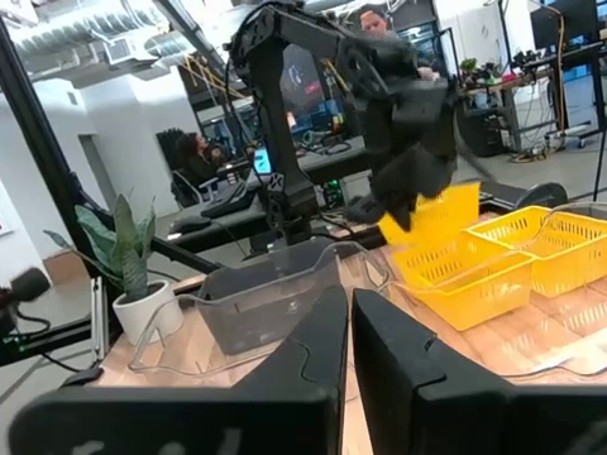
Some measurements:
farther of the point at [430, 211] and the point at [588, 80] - The point at [588, 80]
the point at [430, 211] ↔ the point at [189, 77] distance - 4.5m
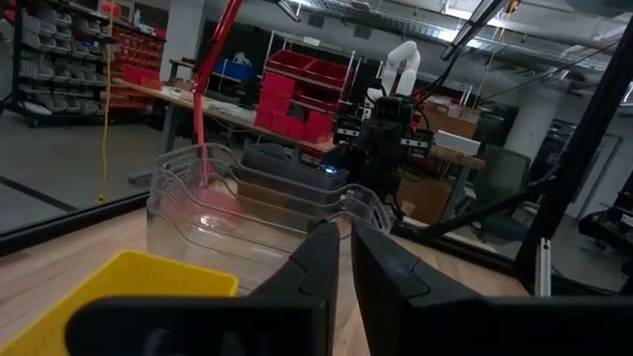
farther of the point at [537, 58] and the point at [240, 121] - The point at [537, 58]
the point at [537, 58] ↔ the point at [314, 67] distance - 2.9m
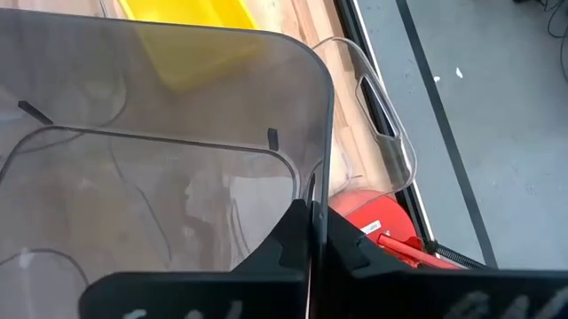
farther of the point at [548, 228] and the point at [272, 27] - The point at [548, 228]
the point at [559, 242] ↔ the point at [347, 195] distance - 2.0m
